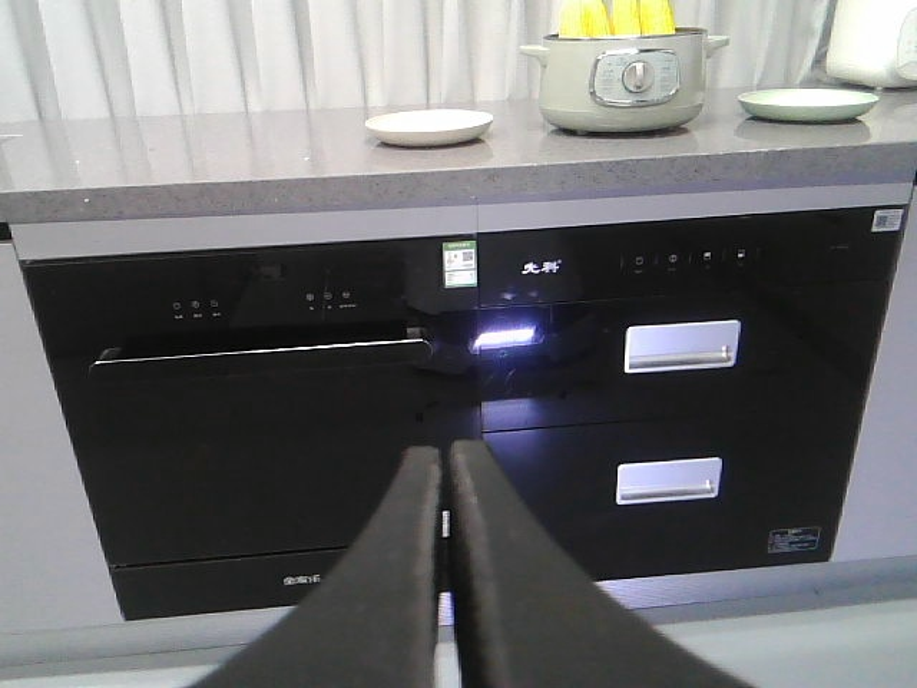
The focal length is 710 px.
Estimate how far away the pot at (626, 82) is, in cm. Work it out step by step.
True size: about 12.5 cm
Edges: (624, 36), (629, 131)
Size in pixels = sqrt((629 - 624)^2 + (131 - 36)^2) = 95 px
Distance = focal length * true size / size in pixels = 710 * 12.5 / 95 = 93.4 cm
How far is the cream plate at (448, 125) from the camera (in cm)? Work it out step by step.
True size: about 17.3 cm
Edges: (372, 131), (490, 123)
Size in pixels = sqrt((490 - 372)^2 + (131 - 123)^2) = 118 px
Distance = focal length * true size / size in pixels = 710 * 17.3 / 118 = 104.1 cm
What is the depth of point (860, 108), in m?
1.03
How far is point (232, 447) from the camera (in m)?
1.03
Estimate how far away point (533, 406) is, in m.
1.05
